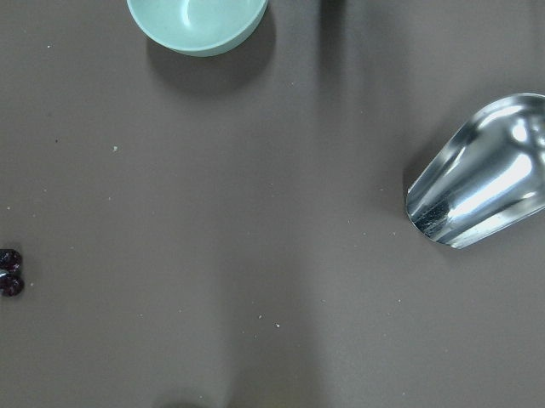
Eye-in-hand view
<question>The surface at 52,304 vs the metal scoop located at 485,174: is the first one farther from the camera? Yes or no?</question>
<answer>Yes</answer>
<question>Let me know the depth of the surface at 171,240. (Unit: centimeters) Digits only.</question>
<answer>40.0</answer>
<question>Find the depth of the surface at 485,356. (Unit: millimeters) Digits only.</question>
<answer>357</answer>
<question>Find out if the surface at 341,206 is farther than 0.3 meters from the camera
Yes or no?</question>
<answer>Yes</answer>
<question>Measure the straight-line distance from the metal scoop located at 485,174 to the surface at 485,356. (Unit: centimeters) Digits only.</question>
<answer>16.6</answer>
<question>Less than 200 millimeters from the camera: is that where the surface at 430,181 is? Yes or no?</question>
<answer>No</answer>
